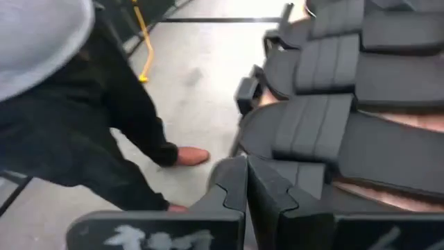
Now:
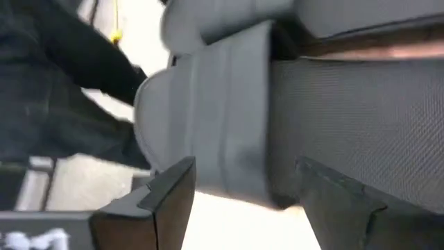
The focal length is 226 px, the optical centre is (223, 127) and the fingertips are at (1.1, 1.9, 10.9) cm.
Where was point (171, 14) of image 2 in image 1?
[248, 125]
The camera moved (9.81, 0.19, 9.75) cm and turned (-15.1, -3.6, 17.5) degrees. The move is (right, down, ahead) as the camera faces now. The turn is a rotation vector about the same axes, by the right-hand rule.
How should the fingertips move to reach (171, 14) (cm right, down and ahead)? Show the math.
Match in image 1: (248, 125)
Lens distortion: small
Corrected for the turn = (248, 125) rotated by (15.1, 3.6, -17.5) degrees = (252, 54)
Parallax in x = 252 − 171 = 81 px
Pixels from centre = 252 − 223 = 29 px
Depth = (focal length × move right − pixels from centre × move ahead) ÷ parallax = (226 × 9.81 − 29 × 9.75) ÷ 81 = (2217.06 − 282.75) ÷ 81 = 1934.31 ÷ 81 = 23.9 cm
Right of the camera = (x − centre x) × depth ÷ focal length = (171 − 223) × 23.9 ÷ 226 = -5.5 cm
Down from the camera = (y − centre y) × depth ÷ focal length = (14 − 127) × 23.9 ÷ 226 = -11.9 cm
Offset = (right, down, depth) − fingertips = (-5.5, -11.9, 23.9) − (1.1, 1.9, 10.9) = (-6.6, -13.8, 13.0) cm
Would closing now pinch that exact spot? no
